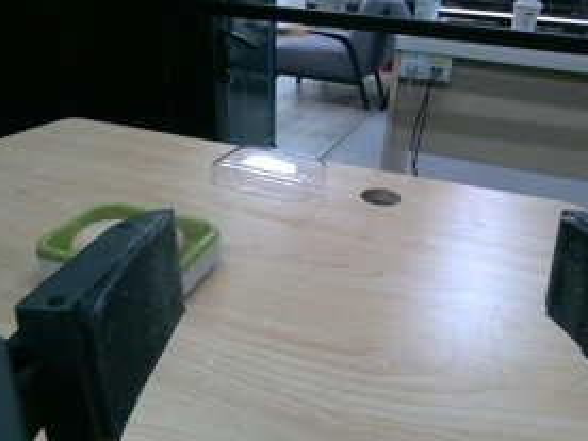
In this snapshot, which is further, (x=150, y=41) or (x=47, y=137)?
(x=150, y=41)

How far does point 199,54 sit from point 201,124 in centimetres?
21.5

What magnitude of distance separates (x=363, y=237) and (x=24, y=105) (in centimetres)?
111.5

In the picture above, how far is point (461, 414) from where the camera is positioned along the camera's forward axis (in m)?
0.278

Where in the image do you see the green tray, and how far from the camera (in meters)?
(201, 243), 0.394 meters

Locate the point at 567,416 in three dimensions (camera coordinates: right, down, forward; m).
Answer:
(0.172, 0.124, 0.275)

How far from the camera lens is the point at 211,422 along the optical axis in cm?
27.8

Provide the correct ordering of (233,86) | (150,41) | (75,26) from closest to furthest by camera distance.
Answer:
(75,26)
(150,41)
(233,86)

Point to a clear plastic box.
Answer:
[269, 173]

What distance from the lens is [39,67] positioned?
1.258 metres

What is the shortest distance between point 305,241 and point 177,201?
0.540ft

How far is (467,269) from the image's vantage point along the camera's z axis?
41.8 centimetres

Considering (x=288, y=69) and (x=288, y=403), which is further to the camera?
(x=288, y=69)

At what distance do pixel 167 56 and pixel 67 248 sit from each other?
1.182m

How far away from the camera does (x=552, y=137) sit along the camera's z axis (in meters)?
1.302

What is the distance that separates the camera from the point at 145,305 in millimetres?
85

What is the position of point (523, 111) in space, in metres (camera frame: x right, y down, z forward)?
(0.675, -0.320, 1.300)

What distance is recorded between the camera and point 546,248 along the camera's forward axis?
0.451m

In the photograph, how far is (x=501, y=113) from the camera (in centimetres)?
132.7
